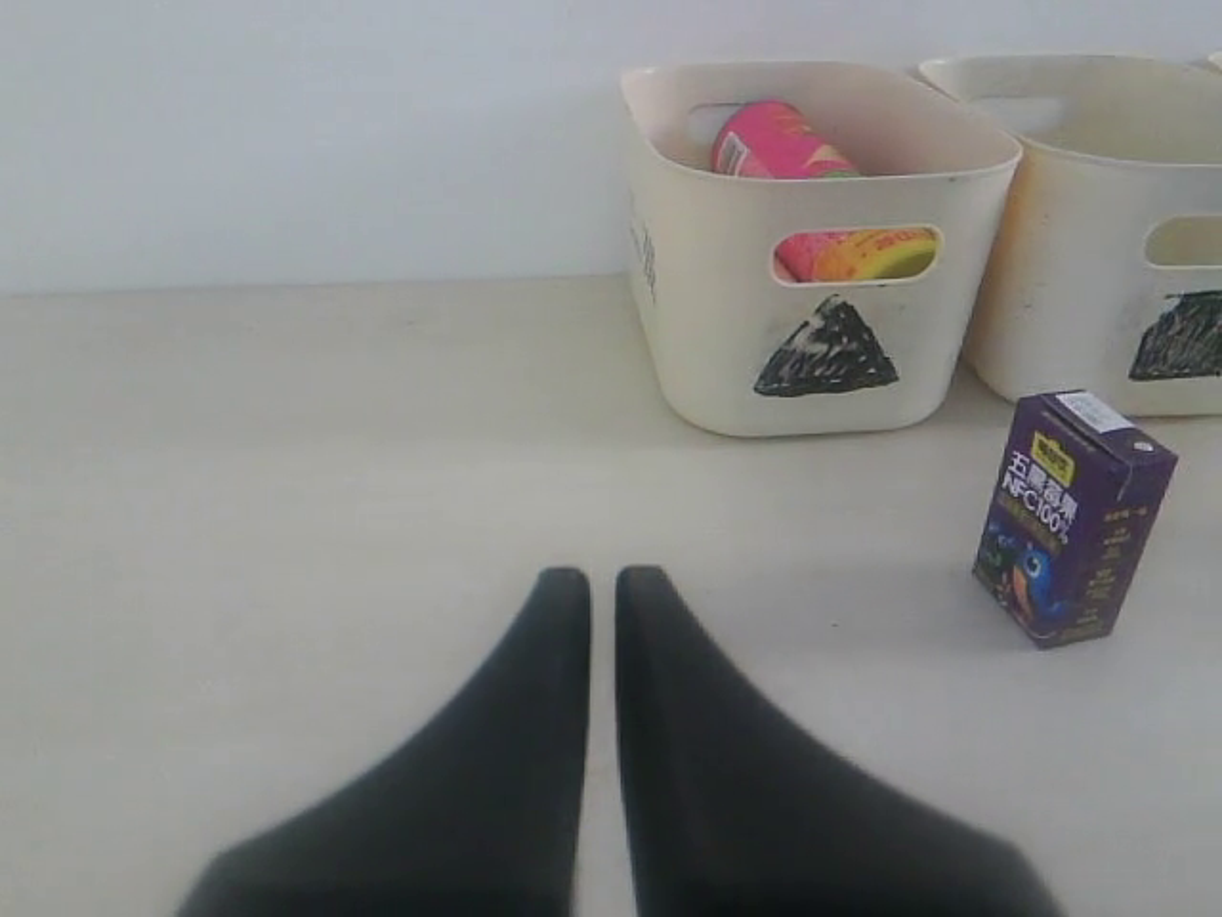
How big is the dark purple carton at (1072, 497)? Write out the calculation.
Physical size ≈ 9.2 cm
Edge pixels: (1023, 626), (1107, 406)
Size in the image = √((1107 − 1023)² + (626 − 406)²) = 235 px
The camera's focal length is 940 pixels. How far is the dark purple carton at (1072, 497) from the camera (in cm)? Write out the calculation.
Distance = focal length × physical size ÷ size in the image = 940 × 9.2 ÷ 235 = 36.8 cm
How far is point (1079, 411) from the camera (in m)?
0.356
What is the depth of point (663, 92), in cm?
62.3
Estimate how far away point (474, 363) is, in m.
0.581
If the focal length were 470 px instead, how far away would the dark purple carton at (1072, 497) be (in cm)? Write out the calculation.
Distance = focal length × physical size ÷ size in the image = 470 × 9.2 ÷ 235 = 18.4 cm
